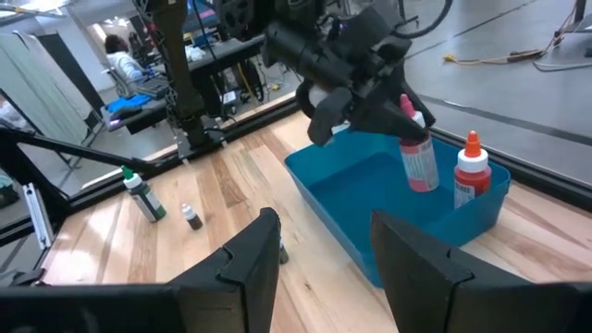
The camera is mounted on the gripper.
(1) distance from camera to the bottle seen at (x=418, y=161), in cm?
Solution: The camera is 34.1 centimetres from the bottle seen at (x=418, y=161).
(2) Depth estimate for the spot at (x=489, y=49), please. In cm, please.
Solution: It's 317.0 centimetres away.
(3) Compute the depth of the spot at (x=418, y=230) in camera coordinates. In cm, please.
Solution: Around 8.6 centimetres.
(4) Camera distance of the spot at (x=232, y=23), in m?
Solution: The depth is 0.365 metres.
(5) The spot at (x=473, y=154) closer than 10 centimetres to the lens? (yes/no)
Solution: no
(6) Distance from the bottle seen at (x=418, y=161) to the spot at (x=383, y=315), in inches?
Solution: Estimated: 6.6 inches.
